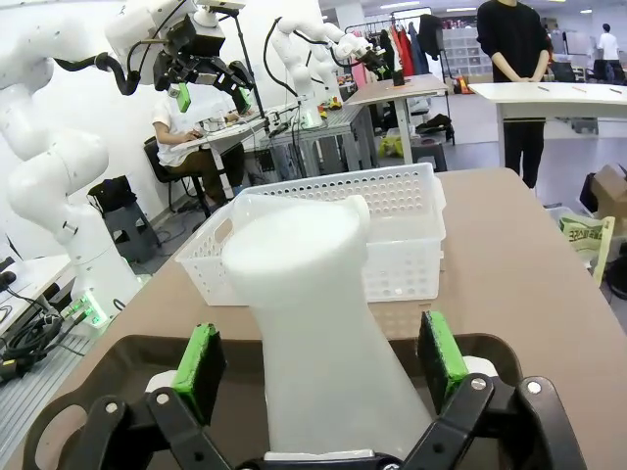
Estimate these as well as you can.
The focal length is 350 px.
how far the spot at (272, 155) from the spot at (155, 198)
In meters, please. Just the number.
1.6
Is the spot at (94, 175) or the spot at (155, 198) the nearer one?
spot at (94, 175)
Am I right that the spot at (112, 126) is closer to the camera than the spot at (313, 130), or not? Yes or no?
No.
What's the range from the camera to the spot at (272, 155), in meters? Just the number.
2.3
Distance from camera to the spot at (90, 443): does it exceed 0.2 metres? Yes or no?
No.
Checking: how far is the spot at (574, 307) from my camera right now, in meters? Just the number.
0.3
need distance the spot at (112, 126) to the spot at (574, 307)
In meters, please. Just the number.
3.3
